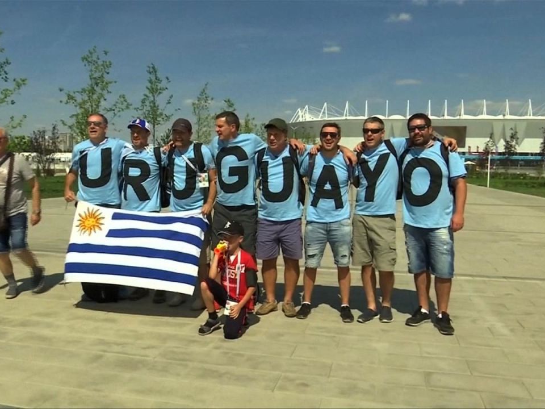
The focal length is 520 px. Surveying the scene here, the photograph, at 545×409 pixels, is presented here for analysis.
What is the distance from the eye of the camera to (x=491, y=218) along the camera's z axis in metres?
15.4

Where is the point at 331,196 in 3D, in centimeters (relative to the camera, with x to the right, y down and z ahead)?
(57, -8, 512)

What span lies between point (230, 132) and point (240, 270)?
1.41 meters

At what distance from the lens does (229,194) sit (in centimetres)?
529

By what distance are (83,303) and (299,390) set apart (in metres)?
3.03

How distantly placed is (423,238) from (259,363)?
6.66ft

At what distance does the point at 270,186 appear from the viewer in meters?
5.22

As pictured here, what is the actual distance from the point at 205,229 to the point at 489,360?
113 inches

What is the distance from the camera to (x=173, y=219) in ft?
17.6

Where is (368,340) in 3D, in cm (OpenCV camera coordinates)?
(83, 118, 458)

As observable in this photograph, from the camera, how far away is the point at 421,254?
505 centimetres

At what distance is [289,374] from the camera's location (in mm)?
3778

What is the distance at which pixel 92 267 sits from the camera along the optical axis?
5.30 metres

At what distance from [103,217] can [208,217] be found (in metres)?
1.11

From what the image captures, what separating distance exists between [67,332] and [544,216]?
15.5 m

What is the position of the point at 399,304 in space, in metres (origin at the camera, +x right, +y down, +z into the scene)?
(1.41, 1.11, 5.87)

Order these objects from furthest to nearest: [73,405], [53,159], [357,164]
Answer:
1. [53,159]
2. [357,164]
3. [73,405]

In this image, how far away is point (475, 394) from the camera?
353 centimetres

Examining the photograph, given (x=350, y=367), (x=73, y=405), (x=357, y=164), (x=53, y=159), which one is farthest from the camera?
(x=53, y=159)

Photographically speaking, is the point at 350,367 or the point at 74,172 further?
the point at 74,172

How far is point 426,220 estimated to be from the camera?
16.0 feet

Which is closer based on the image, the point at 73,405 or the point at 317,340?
the point at 73,405
